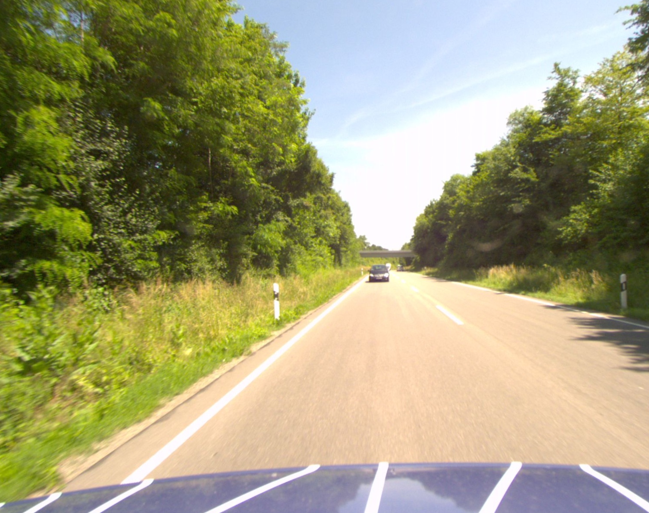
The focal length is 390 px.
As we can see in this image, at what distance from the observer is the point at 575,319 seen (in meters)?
9.42

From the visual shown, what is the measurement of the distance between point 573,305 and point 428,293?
8.12 metres

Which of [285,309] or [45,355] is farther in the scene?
[285,309]

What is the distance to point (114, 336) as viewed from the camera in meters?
7.29

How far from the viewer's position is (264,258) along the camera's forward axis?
24717 mm

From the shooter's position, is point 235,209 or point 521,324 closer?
point 521,324

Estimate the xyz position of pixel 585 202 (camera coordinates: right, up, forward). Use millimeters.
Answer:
(15902, 3301, 21789)

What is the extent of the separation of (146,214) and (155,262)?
1492 millimetres

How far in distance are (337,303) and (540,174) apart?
20.6 meters

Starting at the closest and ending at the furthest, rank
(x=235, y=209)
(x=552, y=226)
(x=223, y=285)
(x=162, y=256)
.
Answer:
1. (x=162, y=256)
2. (x=223, y=285)
3. (x=235, y=209)
4. (x=552, y=226)

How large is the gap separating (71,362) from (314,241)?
35.3m

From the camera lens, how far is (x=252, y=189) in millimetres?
17141

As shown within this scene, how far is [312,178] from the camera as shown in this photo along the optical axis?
26773mm

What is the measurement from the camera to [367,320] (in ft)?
37.5

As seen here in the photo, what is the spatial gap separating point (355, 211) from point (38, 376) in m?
62.1

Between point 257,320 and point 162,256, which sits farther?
point 162,256

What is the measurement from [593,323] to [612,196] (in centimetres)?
1693

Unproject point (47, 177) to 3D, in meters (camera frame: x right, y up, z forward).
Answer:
(-5.04, 1.45, 8.27)

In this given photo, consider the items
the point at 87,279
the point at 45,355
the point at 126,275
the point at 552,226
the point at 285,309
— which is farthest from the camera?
the point at 552,226

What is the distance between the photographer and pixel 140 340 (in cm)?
667

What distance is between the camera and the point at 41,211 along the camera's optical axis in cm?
847

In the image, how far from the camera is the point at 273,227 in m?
23.7

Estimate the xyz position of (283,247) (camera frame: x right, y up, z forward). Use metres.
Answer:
(-2.61, 0.57, 28.52)
